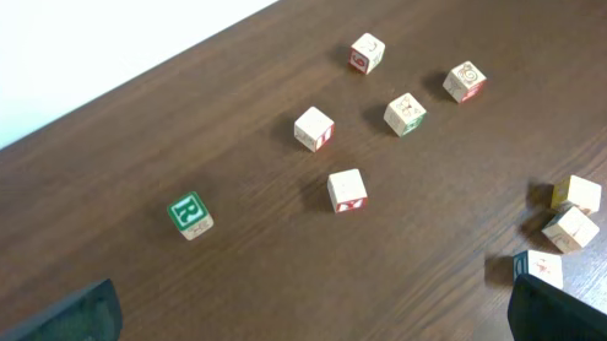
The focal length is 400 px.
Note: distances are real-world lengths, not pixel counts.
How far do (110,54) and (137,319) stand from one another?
0.908 ft

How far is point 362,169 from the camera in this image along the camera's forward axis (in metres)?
0.431

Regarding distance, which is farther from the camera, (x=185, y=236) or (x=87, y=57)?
(x=87, y=57)

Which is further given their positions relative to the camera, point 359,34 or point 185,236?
point 359,34

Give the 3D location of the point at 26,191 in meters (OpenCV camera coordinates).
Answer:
(-0.285, 0.022, 0.417)

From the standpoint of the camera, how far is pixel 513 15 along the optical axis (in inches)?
20.94

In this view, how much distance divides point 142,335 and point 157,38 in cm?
31.5

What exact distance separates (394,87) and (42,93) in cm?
38.8

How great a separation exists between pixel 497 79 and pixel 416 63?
4.04 inches

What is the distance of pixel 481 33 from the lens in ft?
1.695

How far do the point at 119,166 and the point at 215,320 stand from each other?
193mm

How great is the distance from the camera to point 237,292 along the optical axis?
1.236 feet

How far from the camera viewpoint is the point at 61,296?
375 millimetres

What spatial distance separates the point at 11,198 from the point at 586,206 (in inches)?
22.83

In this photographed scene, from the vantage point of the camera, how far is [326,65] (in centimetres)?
49.0

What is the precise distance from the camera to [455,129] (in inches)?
17.84

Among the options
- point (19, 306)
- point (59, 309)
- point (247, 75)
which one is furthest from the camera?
point (247, 75)

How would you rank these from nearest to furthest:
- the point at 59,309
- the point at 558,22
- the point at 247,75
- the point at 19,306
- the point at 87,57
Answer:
1. the point at 59,309
2. the point at 19,306
3. the point at 87,57
4. the point at 247,75
5. the point at 558,22

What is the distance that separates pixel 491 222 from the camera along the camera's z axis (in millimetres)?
406

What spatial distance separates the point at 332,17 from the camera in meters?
0.525

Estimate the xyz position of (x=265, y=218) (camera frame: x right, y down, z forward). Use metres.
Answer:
(-0.038, 0.049, 0.407)

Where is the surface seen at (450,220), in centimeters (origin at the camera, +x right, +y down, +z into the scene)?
(15.2, 5.1, 40.7)

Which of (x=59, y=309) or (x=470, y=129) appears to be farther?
(x=470, y=129)
